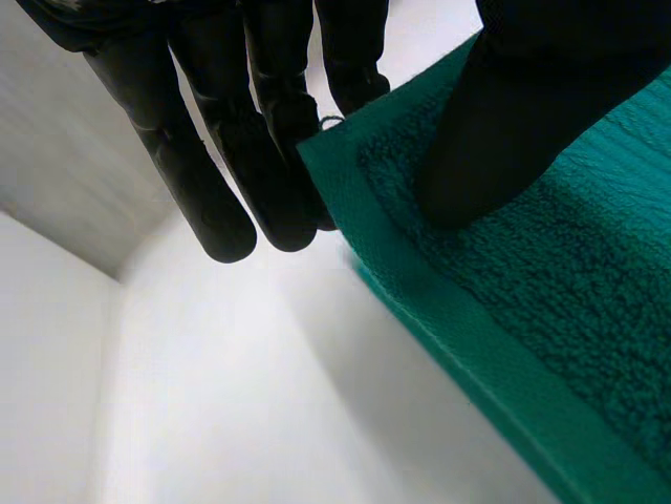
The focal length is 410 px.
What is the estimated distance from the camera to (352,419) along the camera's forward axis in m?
0.226

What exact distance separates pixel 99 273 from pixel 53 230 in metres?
0.084

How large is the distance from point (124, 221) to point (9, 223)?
0.135 meters

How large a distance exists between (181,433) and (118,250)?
402 mm

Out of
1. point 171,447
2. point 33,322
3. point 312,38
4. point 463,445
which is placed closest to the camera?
point 463,445

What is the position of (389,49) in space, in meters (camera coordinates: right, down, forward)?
(0.068, -0.262, 0.523)

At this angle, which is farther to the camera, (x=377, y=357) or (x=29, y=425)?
(x=29, y=425)

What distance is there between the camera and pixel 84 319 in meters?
0.504

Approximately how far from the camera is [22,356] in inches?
15.75

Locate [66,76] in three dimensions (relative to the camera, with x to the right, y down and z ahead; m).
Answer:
(-0.336, -0.223, 0.508)

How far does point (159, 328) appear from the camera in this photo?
452mm

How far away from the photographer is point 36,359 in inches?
16.11

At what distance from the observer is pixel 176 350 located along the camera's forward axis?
1.308 feet

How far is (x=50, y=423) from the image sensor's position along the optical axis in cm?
36.9

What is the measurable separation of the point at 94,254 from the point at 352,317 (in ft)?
1.671

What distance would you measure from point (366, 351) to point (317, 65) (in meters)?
0.497

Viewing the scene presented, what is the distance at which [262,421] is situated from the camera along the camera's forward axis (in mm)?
269

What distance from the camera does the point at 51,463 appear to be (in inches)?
13.52

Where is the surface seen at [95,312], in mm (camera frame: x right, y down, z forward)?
(-312, 74, 530)

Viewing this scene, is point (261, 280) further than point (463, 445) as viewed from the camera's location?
Yes

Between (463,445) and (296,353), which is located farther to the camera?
(296,353)

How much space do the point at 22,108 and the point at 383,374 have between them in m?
0.558

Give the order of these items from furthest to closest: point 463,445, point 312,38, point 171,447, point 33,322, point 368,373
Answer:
point 312,38
point 33,322
point 171,447
point 368,373
point 463,445
